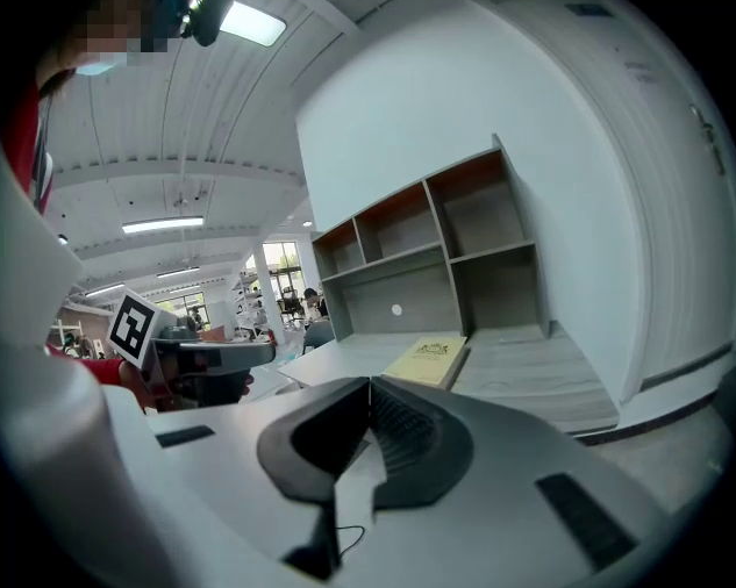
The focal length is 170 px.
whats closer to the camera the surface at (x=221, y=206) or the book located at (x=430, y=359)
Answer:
book located at (x=430, y=359)
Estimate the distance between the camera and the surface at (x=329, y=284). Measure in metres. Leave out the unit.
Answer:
0.88
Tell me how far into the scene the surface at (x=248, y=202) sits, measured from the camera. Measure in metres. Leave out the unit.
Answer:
2.41
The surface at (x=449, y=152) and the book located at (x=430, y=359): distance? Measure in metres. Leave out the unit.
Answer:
0.68
